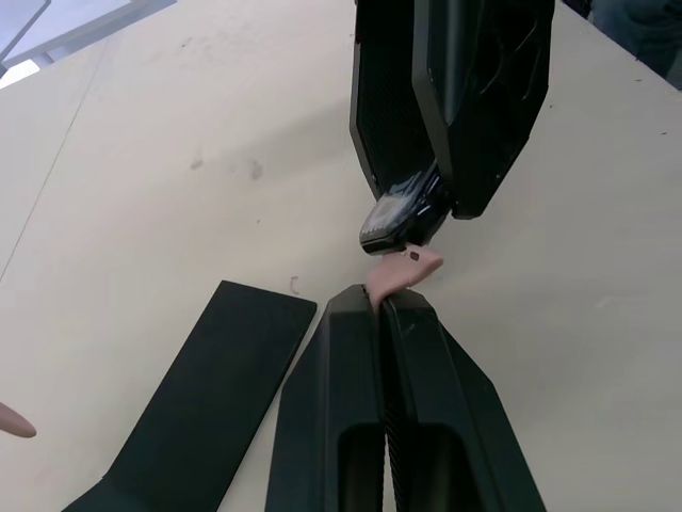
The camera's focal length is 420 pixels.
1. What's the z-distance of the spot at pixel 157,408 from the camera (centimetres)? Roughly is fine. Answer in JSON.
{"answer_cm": 18}
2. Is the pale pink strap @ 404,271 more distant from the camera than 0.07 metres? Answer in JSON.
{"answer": true}
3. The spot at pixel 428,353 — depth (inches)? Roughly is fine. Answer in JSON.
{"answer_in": 3}
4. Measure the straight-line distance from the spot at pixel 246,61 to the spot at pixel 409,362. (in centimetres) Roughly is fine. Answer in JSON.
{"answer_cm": 38}
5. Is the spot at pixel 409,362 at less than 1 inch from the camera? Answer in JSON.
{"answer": false}
